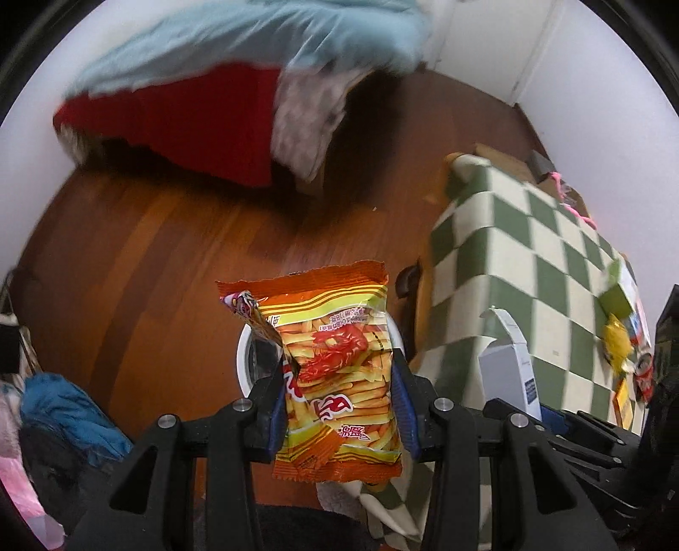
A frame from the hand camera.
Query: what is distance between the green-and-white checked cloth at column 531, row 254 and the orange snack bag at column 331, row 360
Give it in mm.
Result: 340 mm
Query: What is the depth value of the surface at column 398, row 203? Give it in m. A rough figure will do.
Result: 0.88 m
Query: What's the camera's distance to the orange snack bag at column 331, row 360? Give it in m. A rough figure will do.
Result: 0.10 m
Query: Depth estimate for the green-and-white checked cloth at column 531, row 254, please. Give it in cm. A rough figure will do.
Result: 29 cm
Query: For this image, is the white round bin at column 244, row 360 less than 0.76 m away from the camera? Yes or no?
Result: yes
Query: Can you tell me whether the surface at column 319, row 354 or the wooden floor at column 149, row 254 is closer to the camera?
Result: the surface at column 319, row 354
